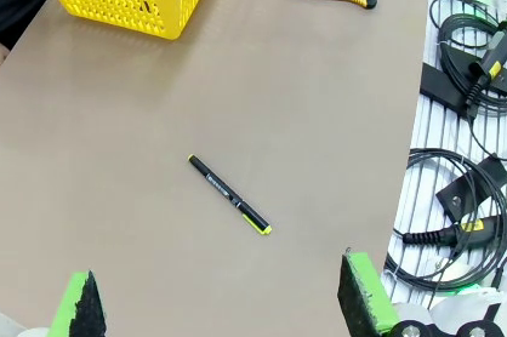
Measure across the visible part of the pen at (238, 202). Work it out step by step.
True size ~ 13.4 cm
Opposite edges: (190, 154), (268, 232)
Apparent size = sqrt((268 - 190)**2 + (232 - 154)**2) = 110 px
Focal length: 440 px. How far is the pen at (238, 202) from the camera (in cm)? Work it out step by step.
Depth = focal length * true size / apparent size = 440 * 13.4 / 110 = 53.6 cm
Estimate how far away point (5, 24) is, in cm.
81.8
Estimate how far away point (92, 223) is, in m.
0.517
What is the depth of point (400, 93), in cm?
55.8
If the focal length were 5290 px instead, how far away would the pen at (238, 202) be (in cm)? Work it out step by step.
Depth = focal length * true size / apparent size = 5290 * 13.4 / 110 = 644.4 cm
